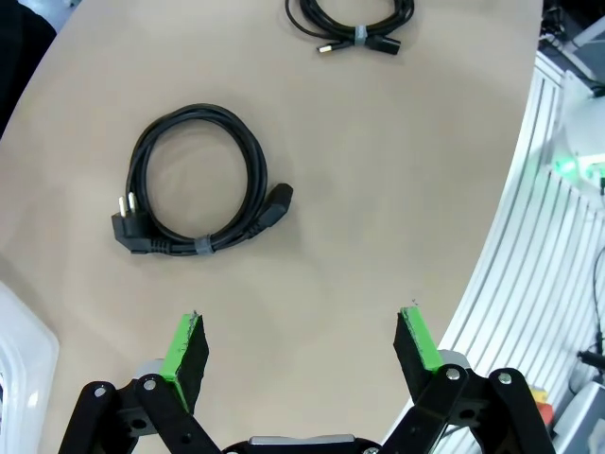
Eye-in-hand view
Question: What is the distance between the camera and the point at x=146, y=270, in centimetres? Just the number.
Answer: 32.0

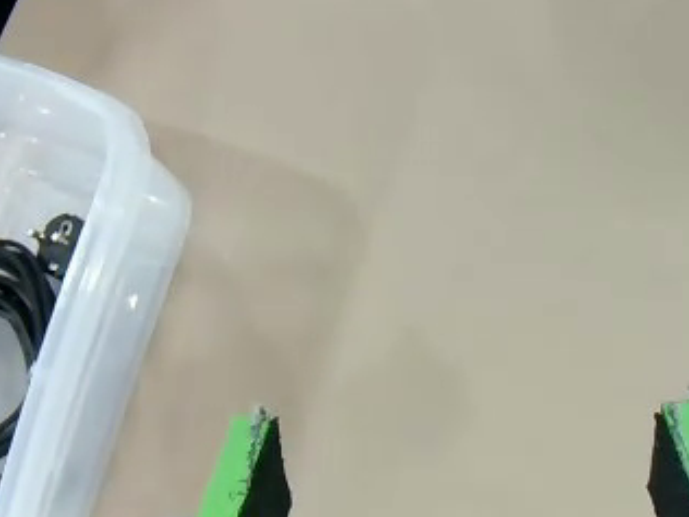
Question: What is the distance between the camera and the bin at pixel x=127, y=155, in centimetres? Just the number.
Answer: 36.9

